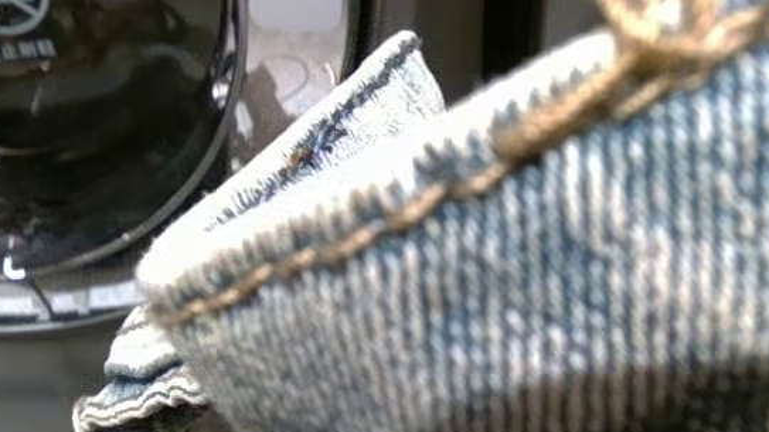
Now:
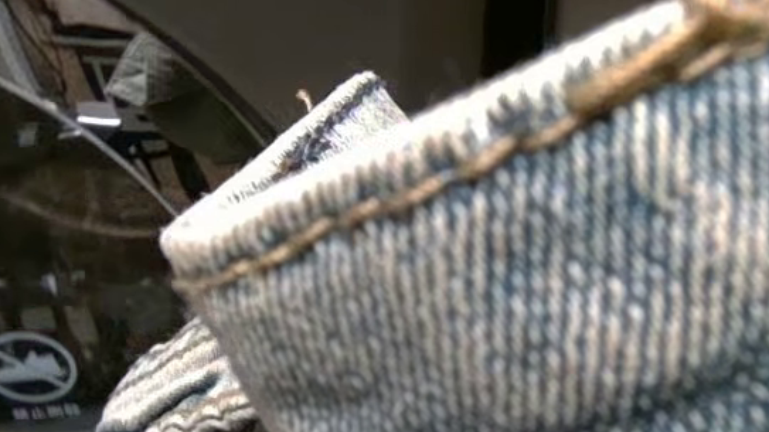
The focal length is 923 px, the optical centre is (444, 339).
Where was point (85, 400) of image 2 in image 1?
[59, 33]
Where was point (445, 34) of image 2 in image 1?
out of view
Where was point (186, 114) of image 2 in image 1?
out of view
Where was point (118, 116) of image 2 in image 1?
out of view
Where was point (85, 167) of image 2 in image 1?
out of view
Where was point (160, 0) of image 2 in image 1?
out of view
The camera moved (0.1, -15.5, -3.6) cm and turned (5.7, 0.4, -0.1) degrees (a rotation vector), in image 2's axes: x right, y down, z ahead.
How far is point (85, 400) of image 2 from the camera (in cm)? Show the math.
In image 1: (59, 33)
Lens distortion: small
With the camera's turn undone = (59, 33) rotated by (-5.7, -0.4, 0.1) degrees = (62, 131)
Parallax in y = 131 - 400 = -269 px
Pixels from centre = 131 - 339 = -208 px
Depth = (focal length × move down - pixels from centre × move ahead) / parallax = (923 × (-15.5) - (-208) × (-3.6)) / (-269) = (-14306.5 - 748.8) / (-269) = -15055.3 / (-269) = 56.0 cm
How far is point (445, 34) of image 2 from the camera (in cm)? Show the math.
In image 1: out of view, so can't triangulate
Estimated depth ≈ 42.5 cm
